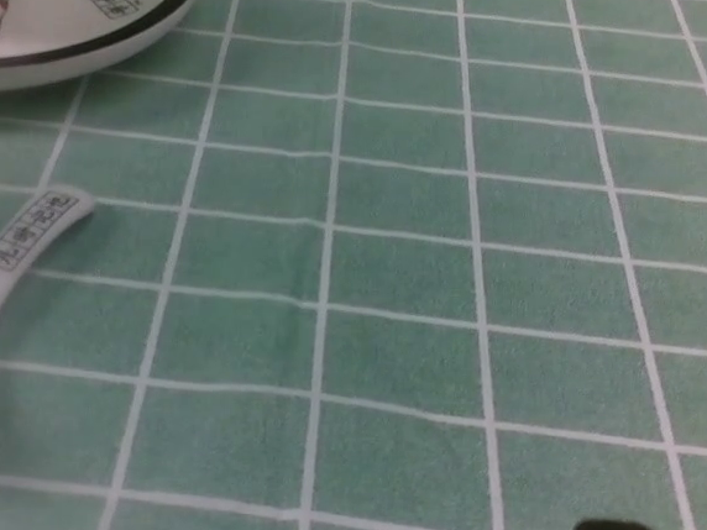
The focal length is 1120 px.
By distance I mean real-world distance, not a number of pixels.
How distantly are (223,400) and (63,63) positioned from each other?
0.150 metres

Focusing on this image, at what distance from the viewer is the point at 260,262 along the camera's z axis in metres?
0.351

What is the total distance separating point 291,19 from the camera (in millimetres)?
473

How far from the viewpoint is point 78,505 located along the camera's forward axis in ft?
0.890

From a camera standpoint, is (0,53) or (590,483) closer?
(590,483)

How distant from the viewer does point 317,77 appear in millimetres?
440

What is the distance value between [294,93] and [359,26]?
0.062 metres

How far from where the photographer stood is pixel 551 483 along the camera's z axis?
29.8 cm

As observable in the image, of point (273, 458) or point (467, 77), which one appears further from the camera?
point (467, 77)

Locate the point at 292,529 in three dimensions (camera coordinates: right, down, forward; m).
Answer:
(-0.015, 0.066, 0.275)

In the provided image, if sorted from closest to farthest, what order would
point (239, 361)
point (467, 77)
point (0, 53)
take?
1. point (239, 361)
2. point (0, 53)
3. point (467, 77)

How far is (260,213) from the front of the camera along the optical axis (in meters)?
0.370

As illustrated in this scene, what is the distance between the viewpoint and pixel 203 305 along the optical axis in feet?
1.092

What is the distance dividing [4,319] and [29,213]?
0.040m

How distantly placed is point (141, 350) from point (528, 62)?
8.94 inches

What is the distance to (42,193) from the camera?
352 mm

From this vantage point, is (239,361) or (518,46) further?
(518,46)

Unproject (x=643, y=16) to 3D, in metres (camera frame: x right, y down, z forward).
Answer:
(0.127, -0.109, 0.509)

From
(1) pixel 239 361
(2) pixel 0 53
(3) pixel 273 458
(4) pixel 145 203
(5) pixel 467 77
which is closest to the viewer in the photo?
(3) pixel 273 458

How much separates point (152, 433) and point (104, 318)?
4.7cm

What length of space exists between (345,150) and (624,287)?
4.29 inches

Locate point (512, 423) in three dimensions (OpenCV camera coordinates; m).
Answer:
(0.044, 0.044, 0.313)

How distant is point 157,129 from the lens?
40.1cm
